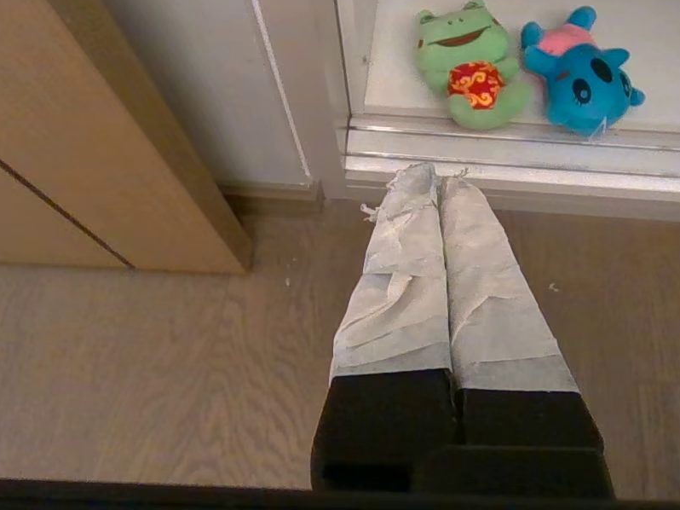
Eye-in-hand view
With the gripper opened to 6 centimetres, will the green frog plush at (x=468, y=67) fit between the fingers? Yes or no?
No.
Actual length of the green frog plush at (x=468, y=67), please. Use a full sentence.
The true length of the green frog plush at (x=468, y=67), not its pixel size, is 16.8 centimetres.
